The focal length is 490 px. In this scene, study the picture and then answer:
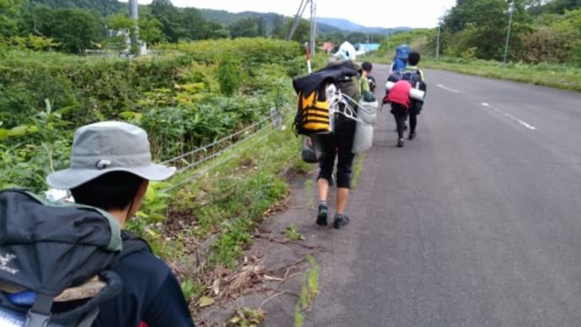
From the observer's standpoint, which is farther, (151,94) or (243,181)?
(151,94)

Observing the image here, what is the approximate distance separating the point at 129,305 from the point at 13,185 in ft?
8.75

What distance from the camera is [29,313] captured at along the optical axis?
121 cm

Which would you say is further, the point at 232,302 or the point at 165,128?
the point at 165,128

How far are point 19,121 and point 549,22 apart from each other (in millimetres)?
55652

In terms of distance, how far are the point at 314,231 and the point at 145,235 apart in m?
1.75

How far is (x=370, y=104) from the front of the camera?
5020 mm

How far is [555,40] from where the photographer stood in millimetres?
43656

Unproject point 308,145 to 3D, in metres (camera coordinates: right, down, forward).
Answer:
(0.19, -0.19, 5.26)

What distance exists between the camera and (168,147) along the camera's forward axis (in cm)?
816

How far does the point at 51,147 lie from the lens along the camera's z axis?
4.77 metres

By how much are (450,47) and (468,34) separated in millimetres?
5439

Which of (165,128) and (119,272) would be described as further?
(165,128)

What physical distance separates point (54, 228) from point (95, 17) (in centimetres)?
7001

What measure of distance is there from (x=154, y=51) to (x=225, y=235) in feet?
55.5

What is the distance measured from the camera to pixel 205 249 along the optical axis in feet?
14.4

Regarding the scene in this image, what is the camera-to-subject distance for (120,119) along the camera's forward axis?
1221 centimetres

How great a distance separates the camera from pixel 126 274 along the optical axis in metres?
1.49

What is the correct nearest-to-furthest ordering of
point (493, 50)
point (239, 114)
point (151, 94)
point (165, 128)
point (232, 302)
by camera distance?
1. point (232, 302)
2. point (165, 128)
3. point (239, 114)
4. point (151, 94)
5. point (493, 50)

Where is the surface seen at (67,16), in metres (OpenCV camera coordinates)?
(-26.95, -17.78, 59.47)

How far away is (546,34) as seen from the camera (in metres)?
44.2

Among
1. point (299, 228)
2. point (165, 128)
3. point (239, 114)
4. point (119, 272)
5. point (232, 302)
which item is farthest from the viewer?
point (239, 114)

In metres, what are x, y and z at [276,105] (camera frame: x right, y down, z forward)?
(-0.31, -1.30, 11.09)
